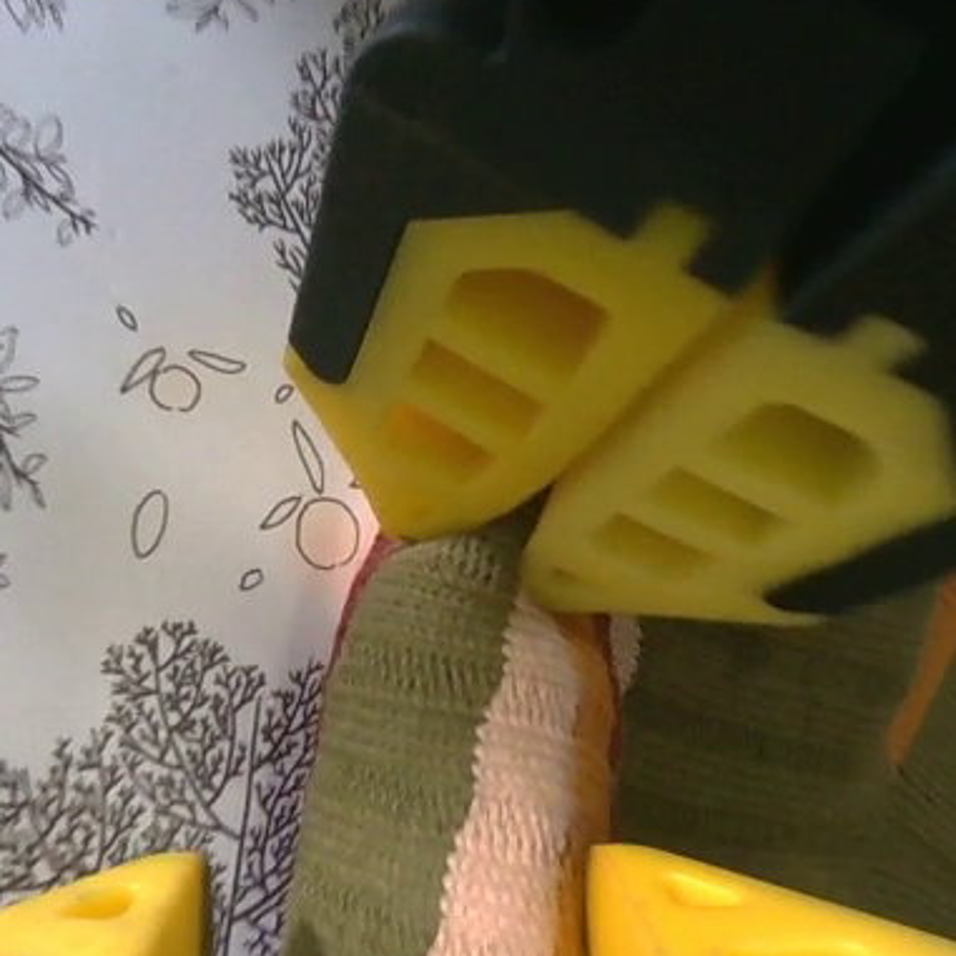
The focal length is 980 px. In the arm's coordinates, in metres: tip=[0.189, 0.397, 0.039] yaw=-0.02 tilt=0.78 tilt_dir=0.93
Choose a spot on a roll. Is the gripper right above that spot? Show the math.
Roll: at (445, 851)
Where the gripper would land: (401, 897)
Offset right in the image ≈ 0.003 m
Offset up in the image ≈ 0.004 m
Image right, in the arm's axes = (cos(yaw), sin(yaw)) = (cos(-0.02), sin(-0.02)) = (1.000, -0.020)
Image up, in the arm's axes = (-sin(yaw), cos(yaw)) = (0.020, 1.000)
Move = offset right × image right + offset up × image up = 0.003 × (1.000, -0.020) + 0.004 × (0.020, 1.000) = (0.003, 0.004) m
Goal = tip + move = (0.189, 0.397) + (0.003, 0.004) = (0.192, 0.401) m
Distance to move = √(0.003² + 0.004²) = 0.005 m
Lined up (within 0.02 m)? 0.005 < 0.02, so yes
